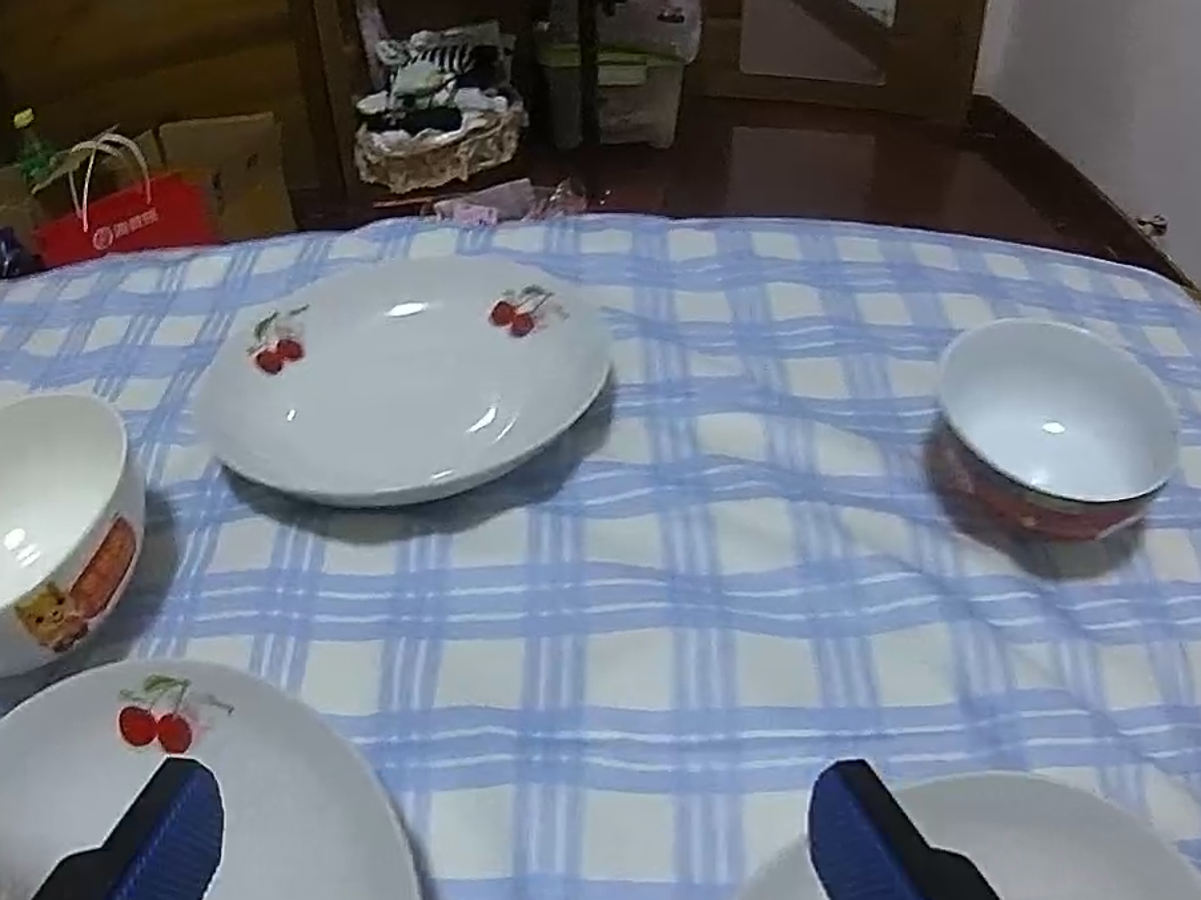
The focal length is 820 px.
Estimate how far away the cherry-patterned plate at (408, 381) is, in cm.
36.7
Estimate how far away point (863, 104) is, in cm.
176.0
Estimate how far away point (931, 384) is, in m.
0.358
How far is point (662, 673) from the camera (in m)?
0.268
